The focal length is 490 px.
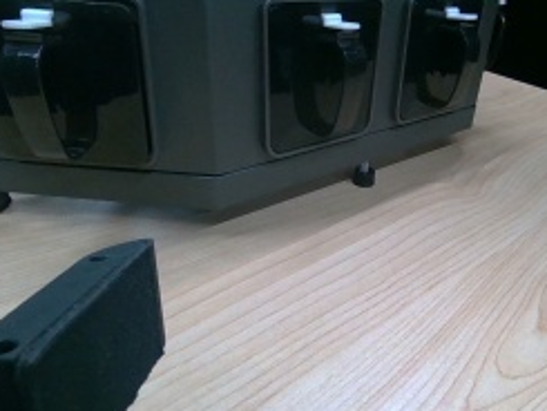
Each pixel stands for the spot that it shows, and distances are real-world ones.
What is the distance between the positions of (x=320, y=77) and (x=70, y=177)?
155mm

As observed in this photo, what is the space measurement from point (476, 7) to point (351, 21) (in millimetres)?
126

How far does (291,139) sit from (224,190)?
5.2cm

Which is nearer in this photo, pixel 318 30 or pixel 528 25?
pixel 318 30

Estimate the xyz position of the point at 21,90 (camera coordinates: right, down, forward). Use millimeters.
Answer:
(-112, -51, 235)

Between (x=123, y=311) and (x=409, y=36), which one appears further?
(x=409, y=36)

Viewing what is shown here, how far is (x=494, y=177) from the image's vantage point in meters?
0.411

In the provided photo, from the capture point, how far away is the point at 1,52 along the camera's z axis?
23.4cm

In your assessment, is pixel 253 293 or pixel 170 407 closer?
pixel 170 407

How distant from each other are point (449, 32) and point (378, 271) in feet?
0.575

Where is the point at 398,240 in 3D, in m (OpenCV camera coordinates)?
(0.081, 0.022, 0.307)

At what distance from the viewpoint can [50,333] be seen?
0.066m

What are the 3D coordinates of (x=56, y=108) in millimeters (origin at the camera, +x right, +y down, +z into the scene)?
(-101, -46, 245)

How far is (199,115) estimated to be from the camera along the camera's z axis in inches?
10.33

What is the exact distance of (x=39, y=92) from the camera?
235 millimetres

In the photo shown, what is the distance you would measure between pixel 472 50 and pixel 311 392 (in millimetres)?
263

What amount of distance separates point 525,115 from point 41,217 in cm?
52.0

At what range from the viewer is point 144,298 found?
0.089 m

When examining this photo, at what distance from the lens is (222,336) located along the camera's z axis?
8.90 inches

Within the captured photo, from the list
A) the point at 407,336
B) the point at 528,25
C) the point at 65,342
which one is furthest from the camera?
the point at 528,25

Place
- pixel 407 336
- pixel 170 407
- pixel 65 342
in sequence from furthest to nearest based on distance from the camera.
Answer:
pixel 407 336, pixel 170 407, pixel 65 342

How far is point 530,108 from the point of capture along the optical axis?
58.3 cm

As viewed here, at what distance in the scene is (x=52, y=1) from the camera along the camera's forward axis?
0.796 ft
